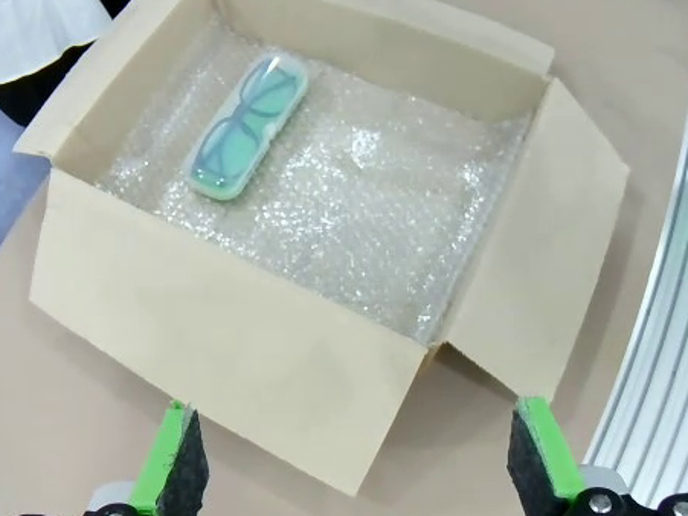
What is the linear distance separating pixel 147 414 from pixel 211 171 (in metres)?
0.225

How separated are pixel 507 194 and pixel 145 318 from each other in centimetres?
28.8

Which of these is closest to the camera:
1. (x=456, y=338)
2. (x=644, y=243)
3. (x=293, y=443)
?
(x=456, y=338)

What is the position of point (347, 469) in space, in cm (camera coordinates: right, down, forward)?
(0.3, 15.2, 38.0)

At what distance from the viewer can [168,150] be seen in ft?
1.714

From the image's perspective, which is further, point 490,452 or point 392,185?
point 392,185

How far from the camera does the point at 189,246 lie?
390 mm

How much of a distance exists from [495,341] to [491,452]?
0.117m

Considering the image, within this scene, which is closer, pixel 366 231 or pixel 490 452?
pixel 490 452

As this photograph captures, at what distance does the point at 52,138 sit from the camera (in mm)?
449

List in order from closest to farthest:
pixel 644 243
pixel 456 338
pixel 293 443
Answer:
pixel 456 338 < pixel 293 443 < pixel 644 243

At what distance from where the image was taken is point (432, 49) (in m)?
0.472

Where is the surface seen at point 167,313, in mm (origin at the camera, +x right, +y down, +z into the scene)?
(-134, 42, 405)

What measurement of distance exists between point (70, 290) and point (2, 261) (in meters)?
0.145

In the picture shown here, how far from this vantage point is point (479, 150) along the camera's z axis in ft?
1.662

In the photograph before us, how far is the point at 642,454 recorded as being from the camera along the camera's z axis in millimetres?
538

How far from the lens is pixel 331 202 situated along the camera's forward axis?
19.57 inches

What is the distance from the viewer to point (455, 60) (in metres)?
0.470

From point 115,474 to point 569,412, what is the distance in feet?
1.283

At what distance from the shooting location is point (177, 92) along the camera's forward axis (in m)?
0.530

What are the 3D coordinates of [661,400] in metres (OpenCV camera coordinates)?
(0.372, 0.165, 0.560)

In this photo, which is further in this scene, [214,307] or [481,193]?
[481,193]

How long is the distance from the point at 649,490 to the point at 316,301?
0.456 m
